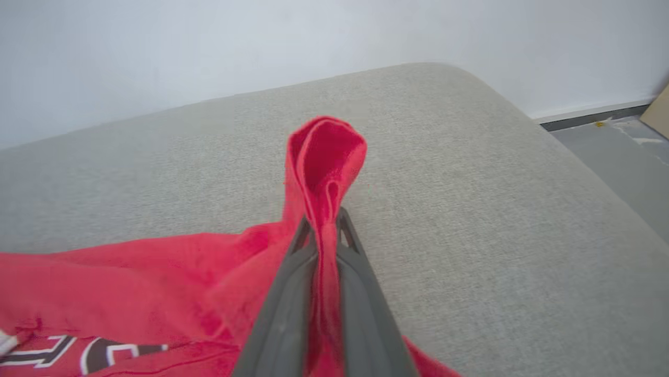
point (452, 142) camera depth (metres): 0.241
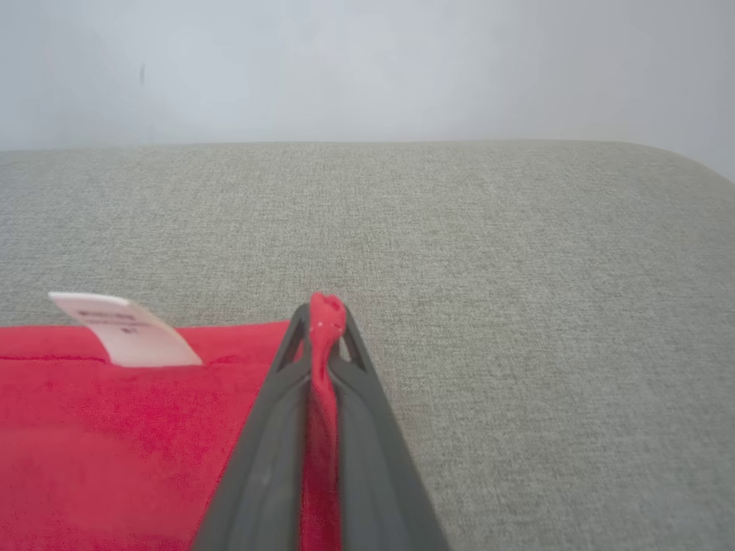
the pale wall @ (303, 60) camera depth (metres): 0.359
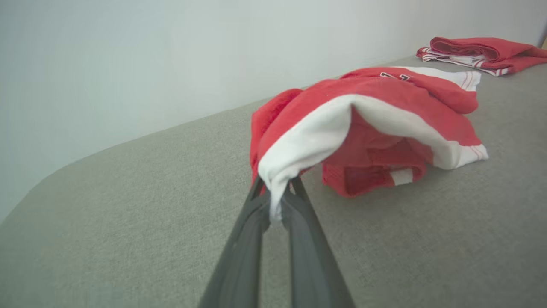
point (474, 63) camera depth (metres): 0.357
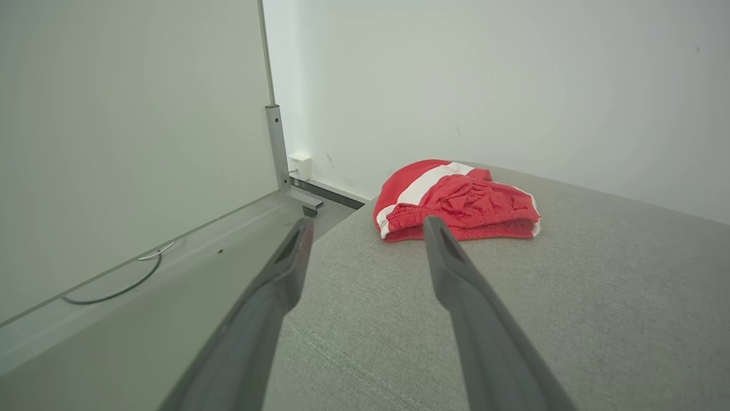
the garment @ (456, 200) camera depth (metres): 0.371
